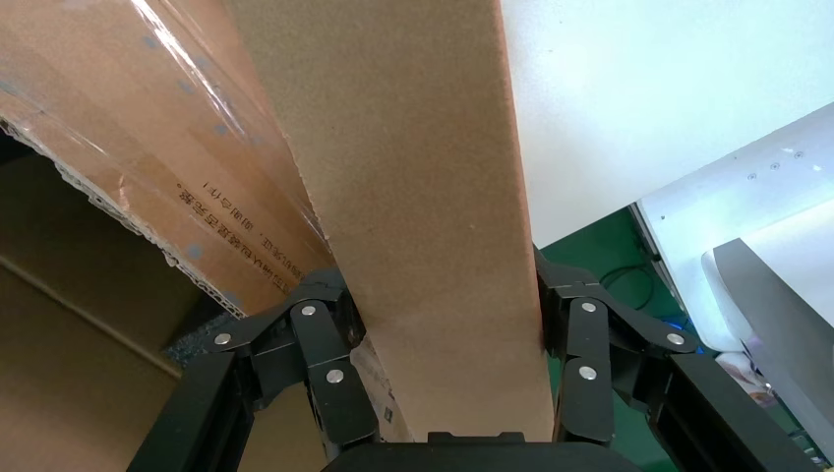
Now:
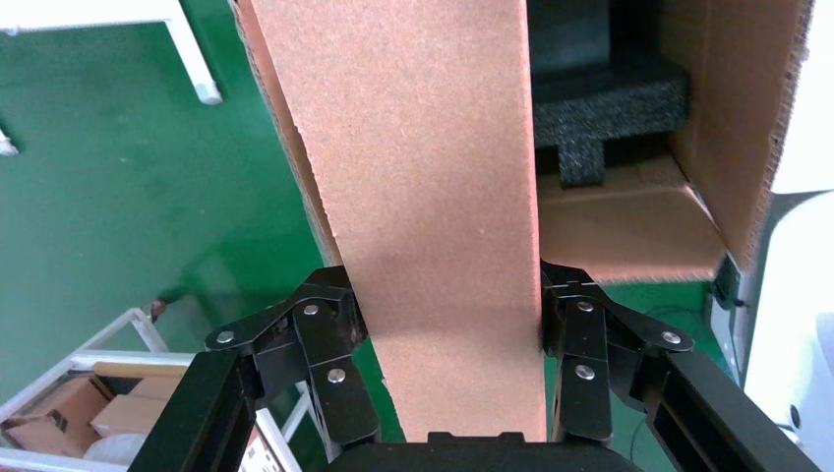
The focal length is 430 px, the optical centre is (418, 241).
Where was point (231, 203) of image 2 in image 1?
hidden
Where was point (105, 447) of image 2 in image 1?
out of view
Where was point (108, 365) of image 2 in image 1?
out of view
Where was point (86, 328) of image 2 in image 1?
out of view
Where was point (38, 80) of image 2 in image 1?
out of view
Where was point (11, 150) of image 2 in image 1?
out of view
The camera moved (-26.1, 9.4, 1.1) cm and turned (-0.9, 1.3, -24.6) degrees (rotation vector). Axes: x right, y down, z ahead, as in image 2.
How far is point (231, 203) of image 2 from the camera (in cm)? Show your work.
Match in image 1: hidden, so can't triangulate
Estimated depth ~ 137.2 cm
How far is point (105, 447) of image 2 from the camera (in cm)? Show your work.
Match in image 1: out of view, so can't triangulate
Estimated depth ~ 108.4 cm
